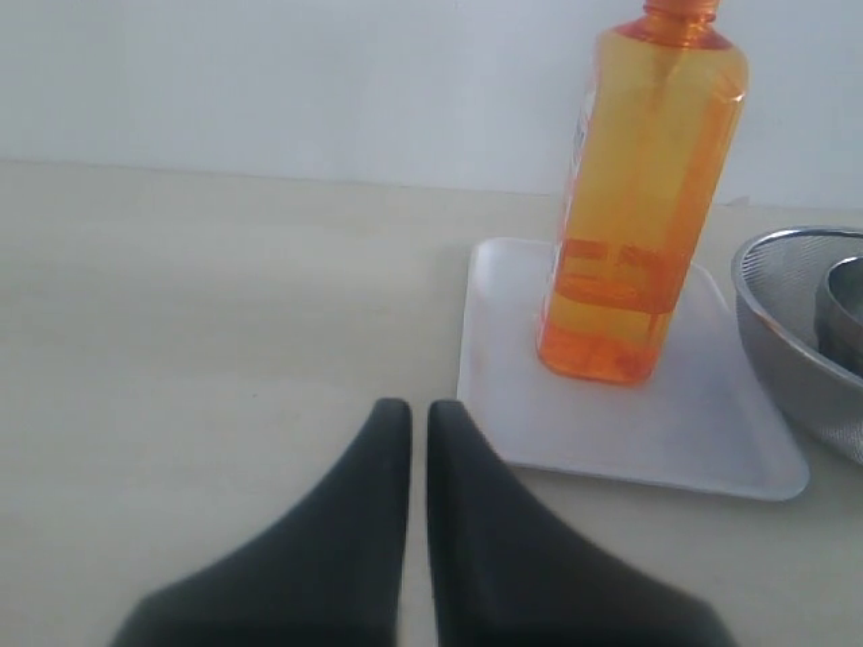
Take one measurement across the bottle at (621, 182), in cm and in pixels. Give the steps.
True span ≈ 7.6 cm
Opposite edges: (571, 171), (710, 203)
Apparent span = √((710 - 571)² + (203 - 171)²) = 143 px
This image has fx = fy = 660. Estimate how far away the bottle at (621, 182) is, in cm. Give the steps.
Depth = focal length · true span / apparent span = 660 · 7.6 / 143 = 35.1 cm
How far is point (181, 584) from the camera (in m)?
0.289
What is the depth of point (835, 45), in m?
0.602
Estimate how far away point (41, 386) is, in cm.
38.5
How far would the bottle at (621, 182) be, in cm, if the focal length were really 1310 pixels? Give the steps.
Depth = focal length · true span / apparent span = 1310 · 7.6 / 143 = 69.6 cm
